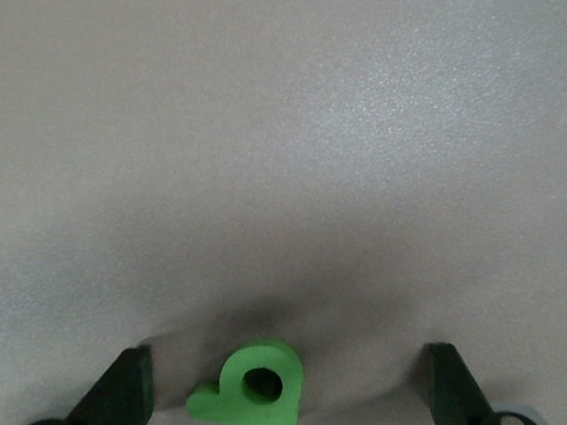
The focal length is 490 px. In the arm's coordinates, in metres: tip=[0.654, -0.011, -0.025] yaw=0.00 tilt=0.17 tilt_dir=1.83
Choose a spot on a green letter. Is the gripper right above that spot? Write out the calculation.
Green letter: at (252, 386)
Spot straight below the gripper: (291, 353)
Offset right in the picture ≈ -0.010 m
Offset up in the picture ≈ -0.004 m
Picture right, in the arm's axes = (cos(yaw), sin(yaw)) = (cos(0.00), sin(0.00)) = (1.000, 0.000)
Picture up, in the arm's axes = (-sin(yaw), cos(yaw)) = (0.000, 1.000)
Move = offset right × picture right + offset up × picture up = -0.010 × (1.000, 0.000) + (-0.004) × (0.000, 1.000) = (-0.010, -0.004) m
New position = tip + move = (0.654, -0.011) + (-0.010, -0.004) = (0.644, -0.015) m
Distance to move = √((-0.010)² + (-0.004)²) = 0.011 m
Lined up (within 0.02 m)? 0.011 < 0.02, so yes
